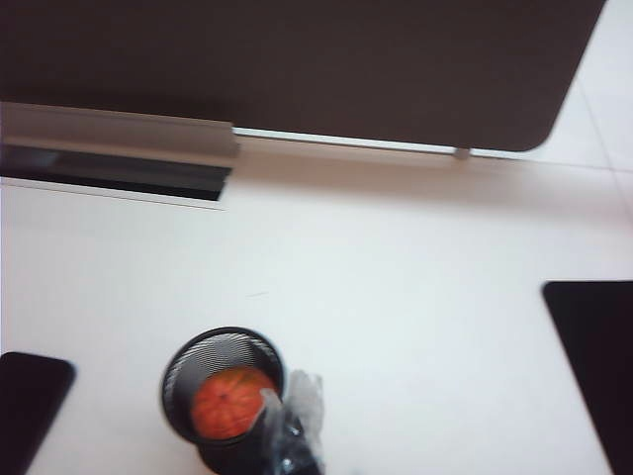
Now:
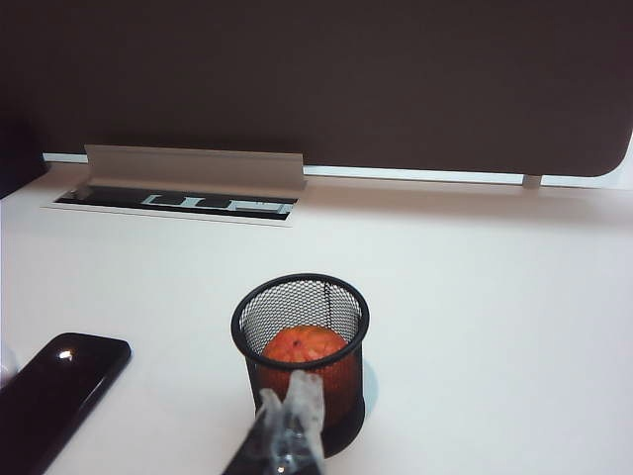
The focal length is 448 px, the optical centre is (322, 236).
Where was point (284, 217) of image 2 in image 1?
[216, 196]
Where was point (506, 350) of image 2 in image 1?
[411, 357]
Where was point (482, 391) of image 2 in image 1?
[385, 400]
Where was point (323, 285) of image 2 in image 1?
[246, 337]
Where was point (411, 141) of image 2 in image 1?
[346, 111]
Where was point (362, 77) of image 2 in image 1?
[292, 47]
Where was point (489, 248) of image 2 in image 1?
[411, 238]
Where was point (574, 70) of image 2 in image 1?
[508, 55]
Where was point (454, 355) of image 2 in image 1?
[366, 364]
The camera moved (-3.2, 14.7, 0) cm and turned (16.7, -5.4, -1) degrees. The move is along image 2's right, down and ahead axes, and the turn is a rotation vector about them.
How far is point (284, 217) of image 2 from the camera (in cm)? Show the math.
Same point in image 1: (216, 196)
Lens distortion: small
Corrected for the turn = (216, 196) rotated by (-16.7, 5.4, 1) degrees = (258, 326)
Shift in y = 326 - 217 = 109 px
Pixels from centre = 326 - 236 = 90 px
Depth = (focal length * move down - pixels from centre * move ahead) / shift = (448 * 14.7 - 90 * 0) / 109 = (6585.6 - 0) / 109 = 6585.6 / 109 = 60.4 cm
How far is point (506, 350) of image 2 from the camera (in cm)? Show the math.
Same point in image 1: (411, 357)
Lens distortion: small
Corrected for the turn = (411, 357) rotated by (-16.7, 5.4, 1) degrees = (468, 522)
Shift in y = 522 - 350 = 172 px
Pixels from centre = 522 - 236 = 286 px
Depth = (focal length * move down - pixels from centre * move ahead) / shift = (448 * 14.7 - 286 * 0) / 172 = (6585.6 - 0) / 172 = 6585.6 / 172 = 38.3 cm
